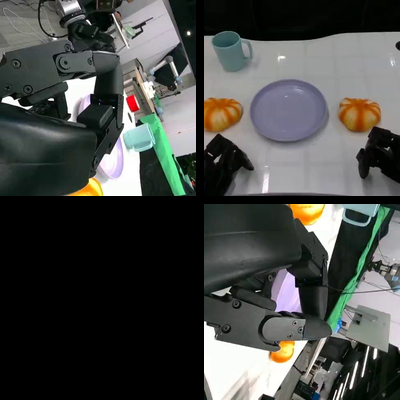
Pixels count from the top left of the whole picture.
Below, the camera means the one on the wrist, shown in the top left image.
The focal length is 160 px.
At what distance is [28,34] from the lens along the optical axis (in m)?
1.506

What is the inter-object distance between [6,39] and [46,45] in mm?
1426

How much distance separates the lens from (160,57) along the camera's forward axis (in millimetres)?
3051

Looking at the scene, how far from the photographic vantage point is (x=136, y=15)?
2873 millimetres

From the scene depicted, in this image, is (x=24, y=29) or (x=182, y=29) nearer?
(x=24, y=29)

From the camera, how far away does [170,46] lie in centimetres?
295.9

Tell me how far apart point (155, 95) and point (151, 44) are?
1.119m

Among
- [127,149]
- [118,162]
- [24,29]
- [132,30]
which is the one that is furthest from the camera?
[132,30]

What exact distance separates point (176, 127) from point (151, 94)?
932mm

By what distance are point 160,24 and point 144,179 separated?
2.804 meters

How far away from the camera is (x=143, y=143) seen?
1.787 feet

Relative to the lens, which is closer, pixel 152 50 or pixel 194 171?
pixel 152 50

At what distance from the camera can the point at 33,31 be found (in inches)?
62.89

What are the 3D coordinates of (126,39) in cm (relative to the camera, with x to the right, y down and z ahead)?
(40.2, -82.0, 223.6)

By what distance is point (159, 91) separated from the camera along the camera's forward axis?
9.783ft

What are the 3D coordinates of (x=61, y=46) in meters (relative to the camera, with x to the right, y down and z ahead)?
(-0.019, -0.026, 0.081)

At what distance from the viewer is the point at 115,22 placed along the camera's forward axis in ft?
7.151

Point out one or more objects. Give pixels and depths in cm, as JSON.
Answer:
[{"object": "plate", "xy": [113, 163], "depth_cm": 37.7}]
